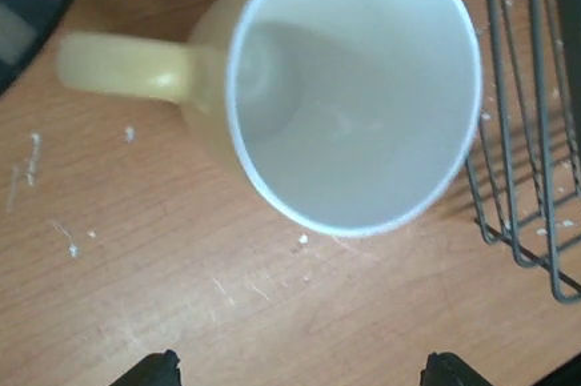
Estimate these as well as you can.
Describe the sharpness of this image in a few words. Slightly blurry and soft
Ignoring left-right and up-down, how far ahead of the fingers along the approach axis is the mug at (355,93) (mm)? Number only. 125
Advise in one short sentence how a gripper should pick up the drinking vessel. Grip it gently by its handle or rim and keep it steady.
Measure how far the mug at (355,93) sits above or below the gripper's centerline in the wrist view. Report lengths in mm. up by 23
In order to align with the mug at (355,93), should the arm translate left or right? right
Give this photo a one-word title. Mug
